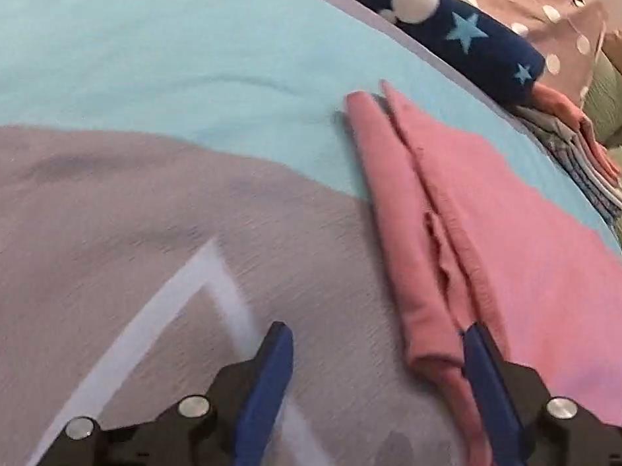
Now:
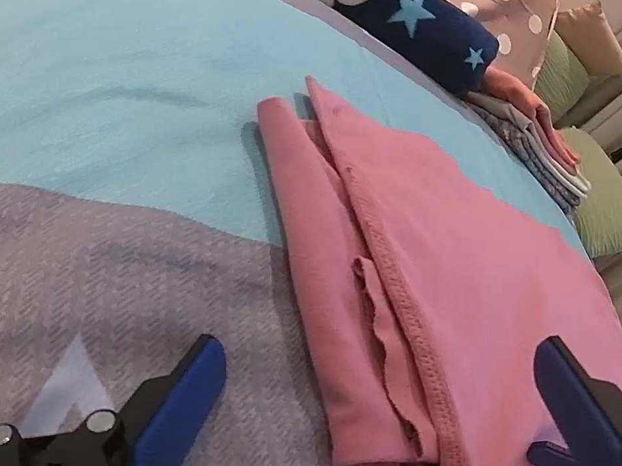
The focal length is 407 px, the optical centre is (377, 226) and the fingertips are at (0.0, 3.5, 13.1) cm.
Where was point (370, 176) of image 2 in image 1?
[436, 157]
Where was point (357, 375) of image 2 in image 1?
[428, 288]
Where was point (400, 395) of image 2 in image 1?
[460, 313]
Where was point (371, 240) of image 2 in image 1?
[438, 201]
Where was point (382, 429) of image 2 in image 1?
[448, 332]
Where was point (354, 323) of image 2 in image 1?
[425, 255]
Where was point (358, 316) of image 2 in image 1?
[428, 252]
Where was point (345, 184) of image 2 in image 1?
[417, 160]
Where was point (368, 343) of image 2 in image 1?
[435, 272]
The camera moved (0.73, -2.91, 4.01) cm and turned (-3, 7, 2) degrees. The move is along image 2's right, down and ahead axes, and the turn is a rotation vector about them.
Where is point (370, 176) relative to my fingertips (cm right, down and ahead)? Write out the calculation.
In image 1: (436, 157)
Lens distortion: small
Corrected for the turn = (436, 157) rotated by (3, -7, -2) degrees = (383, 134)
Shift in y = 134 - 176 = -42 px
Pixels from centre = 134 - 226 = -92 px
Depth = (focal length * move down - pixels from centre * move ahead) / shift = (407 * (-2.91) - (-92) * 4.01) / (-42) = (-1184.37 - (-368.92)) / (-42) = -815.45 / (-42) = 19.4 cm
Right of the camera = (x - centre x) * depth / focal length = (370 - 377) * 19.4 / 407 = -0.3 cm
Down from the camera = (y - centre y) * depth / focal length = (176 - 226) * 19.4 / 407 = -2.4 cm
Offset = (right, down, depth) - fingertips = (-0.3, -2.4, 19.4) - (0.0, 3.5, 13.1) = (-0.3, -5.9, 6.3) cm
If I closed now, would that point be between the fingertips? no
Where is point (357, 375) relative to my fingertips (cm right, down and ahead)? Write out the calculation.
In image 1: (428, 288)
Lens distortion: small
Corrected for the turn = (428, 288) rotated by (3, -7, -2) degrees = (380, 265)
Shift in y = 265 - 375 = -110 px
Pixels from centre = 265 - 226 = 39 px
Depth = (focal length * move down - pixels from centre * move ahead) / shift = (407 * (-2.91) - 39 * 4.01) / (-110) = (-1184.37 - 156.39) / (-110) = -1340.76 / (-110) = 12.2 cm
Right of the camera: about -0.6 cm
Down from the camera: about 4.7 cm
Offset = (right, down, depth) - fingertips = (-0.6, 4.7, 12.2) - (0.0, 3.5, 13.1) = (-0.6, 1.2, -0.9) cm
If I closed now, would that point be between the fingertips? yes
